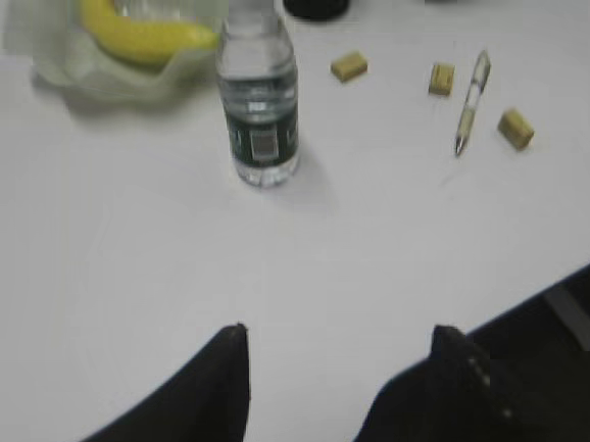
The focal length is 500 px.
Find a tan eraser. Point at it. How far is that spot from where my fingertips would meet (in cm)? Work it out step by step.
Where the fingertips would meet: at (338, 373), depth ~ 12.0 cm
Tan eraser: at (352, 65), depth ~ 50.4 cm
Forward = object depth - fingertip depth = 50.4 - 12.0 = 38.4 cm
Right of the fingertips ~ 2.3 cm
Down from the fingertips ~ -19.5 cm
Total distance = sqrt(forward**2 + right**2 + down**2) = sqrt(38.4**2 + 2.3**2 + (-19.5)**2) = 43.1 cm
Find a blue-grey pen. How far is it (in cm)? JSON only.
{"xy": [482, 70], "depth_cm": 52.0}
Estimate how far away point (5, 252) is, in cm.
38.8
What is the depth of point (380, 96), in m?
0.496
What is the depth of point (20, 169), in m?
0.431
